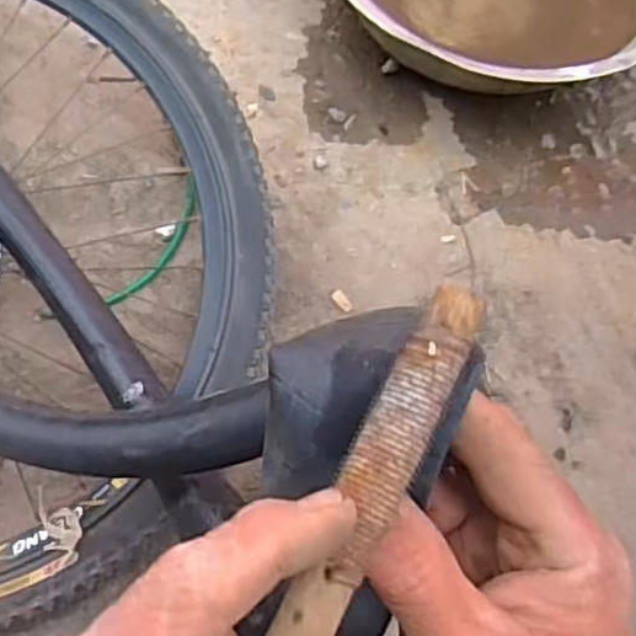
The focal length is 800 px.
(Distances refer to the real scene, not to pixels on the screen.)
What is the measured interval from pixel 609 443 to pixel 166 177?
19.07 inches

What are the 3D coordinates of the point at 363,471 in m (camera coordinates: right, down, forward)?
(0.011, 0.042, 0.223)

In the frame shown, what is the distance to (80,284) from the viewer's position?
61.4 cm

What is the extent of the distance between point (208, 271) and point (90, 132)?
236mm

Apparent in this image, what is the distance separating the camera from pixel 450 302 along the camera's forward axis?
0.780ft

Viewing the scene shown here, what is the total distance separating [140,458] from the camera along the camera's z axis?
46.8 cm

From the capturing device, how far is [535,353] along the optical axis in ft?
2.577

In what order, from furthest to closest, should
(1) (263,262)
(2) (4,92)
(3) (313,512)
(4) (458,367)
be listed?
(2) (4,92), (1) (263,262), (4) (458,367), (3) (313,512)

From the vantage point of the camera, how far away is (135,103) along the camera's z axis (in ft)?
2.741

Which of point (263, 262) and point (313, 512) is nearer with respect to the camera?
point (313, 512)

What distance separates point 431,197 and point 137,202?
11.78 inches

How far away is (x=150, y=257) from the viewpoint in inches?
30.10

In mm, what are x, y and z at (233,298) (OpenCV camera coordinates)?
(-77, -18, 705)

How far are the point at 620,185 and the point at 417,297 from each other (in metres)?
0.265

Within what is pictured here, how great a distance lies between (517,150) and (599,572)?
68.8 centimetres

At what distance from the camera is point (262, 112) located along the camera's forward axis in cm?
85.2

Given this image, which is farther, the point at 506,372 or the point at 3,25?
the point at 3,25

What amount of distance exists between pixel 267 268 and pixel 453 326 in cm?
48.6

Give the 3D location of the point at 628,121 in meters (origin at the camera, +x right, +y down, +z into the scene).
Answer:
(0.326, -0.213, 0.911)

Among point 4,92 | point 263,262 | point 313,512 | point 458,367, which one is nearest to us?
point 313,512

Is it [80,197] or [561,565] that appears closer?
[561,565]

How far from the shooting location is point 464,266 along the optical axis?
80.5 cm

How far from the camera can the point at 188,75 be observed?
71.3 cm
